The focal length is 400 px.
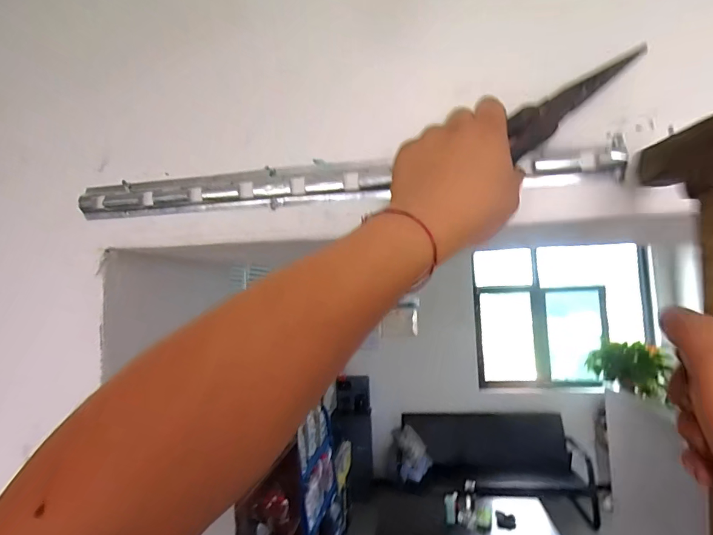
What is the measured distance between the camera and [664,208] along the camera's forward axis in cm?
32.0

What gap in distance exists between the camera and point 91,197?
15.97 inches

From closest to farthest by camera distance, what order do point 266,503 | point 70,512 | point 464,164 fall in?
1. point 70,512
2. point 464,164
3. point 266,503

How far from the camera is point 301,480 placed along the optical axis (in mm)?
2114

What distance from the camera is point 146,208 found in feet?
1.29

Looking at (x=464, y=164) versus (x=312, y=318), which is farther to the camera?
(x=464, y=164)

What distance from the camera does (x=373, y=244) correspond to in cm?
22.9

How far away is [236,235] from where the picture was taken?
381 millimetres

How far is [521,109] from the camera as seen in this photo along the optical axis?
317mm

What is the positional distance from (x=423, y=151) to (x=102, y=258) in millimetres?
333

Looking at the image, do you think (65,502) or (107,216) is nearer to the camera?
(65,502)

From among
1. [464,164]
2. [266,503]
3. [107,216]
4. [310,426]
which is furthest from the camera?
[310,426]

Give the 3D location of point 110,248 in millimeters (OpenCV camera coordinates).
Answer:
(-253, -20, 413)

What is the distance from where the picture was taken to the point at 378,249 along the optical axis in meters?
0.22

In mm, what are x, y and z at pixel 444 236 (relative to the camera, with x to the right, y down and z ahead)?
(52, -19, 239)

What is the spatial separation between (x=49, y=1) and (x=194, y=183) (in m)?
0.17

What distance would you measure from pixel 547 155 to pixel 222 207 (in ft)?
0.97

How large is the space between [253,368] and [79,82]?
0.33 meters

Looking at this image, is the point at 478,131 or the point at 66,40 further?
the point at 66,40

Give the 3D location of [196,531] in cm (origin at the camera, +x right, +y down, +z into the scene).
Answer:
(-7.9, 13.0, 19.9)

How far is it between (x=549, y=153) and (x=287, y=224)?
0.24m

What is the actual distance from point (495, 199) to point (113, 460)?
25.9 centimetres

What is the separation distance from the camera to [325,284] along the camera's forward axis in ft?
0.69
